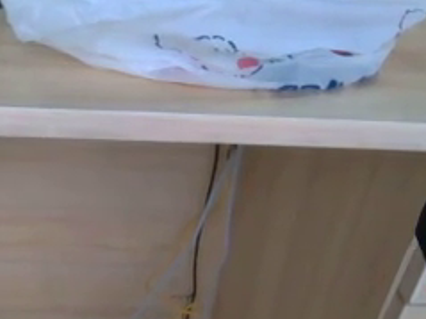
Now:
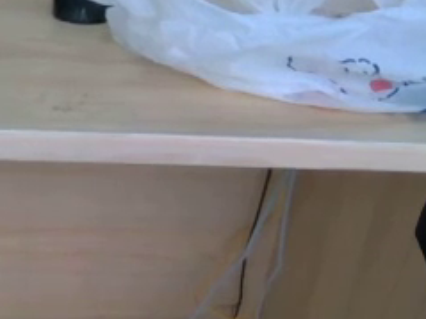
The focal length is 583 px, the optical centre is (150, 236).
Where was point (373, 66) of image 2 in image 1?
[229, 43]
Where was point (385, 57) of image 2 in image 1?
[243, 35]
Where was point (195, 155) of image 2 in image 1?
[52, 128]
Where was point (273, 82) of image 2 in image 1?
[137, 60]
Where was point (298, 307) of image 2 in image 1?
[241, 296]
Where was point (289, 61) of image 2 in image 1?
[156, 40]
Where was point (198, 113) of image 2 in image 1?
[62, 88]
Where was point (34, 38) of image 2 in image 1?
out of view
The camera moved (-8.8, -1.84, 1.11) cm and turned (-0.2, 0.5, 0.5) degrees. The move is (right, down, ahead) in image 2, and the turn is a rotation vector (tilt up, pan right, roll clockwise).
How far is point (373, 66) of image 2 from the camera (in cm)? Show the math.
Match in image 1: (229, 43)
Lens distortion: small
With the camera's turn undone = (229, 43) rotated by (0.2, -0.5, -0.5) degrees = (222, 40)
Parallax in x = 222 - 373 = -151 px
Pixels from centre = 222 - 150 = 72 px
Depth = (focal length * move right - pixels from centre * move ahead) / parallax = (583 * (-8.8) - 72 * 1.11) / (-151) = (-5130.4 - 79.92) / (-151) = -5210.32 / (-151) = 34.5 cm
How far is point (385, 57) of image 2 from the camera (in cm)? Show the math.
Match in image 1: (243, 35)
Lens distortion: small
With the camera's turn undone = (243, 35) rotated by (0.2, -0.5, -0.5) degrees = (236, 32)
Parallax in x = 236 - 385 = -149 px
Pixels from centre = 236 - 150 = 86 px
Depth = (focal length * move right - pixels from centre * move ahead) / parallax = (583 * (-8.8) - 86 * 1.11) / (-149) = (-5130.4 - 95.46) / (-149) = -5225.86 / (-149) = 35.1 cm
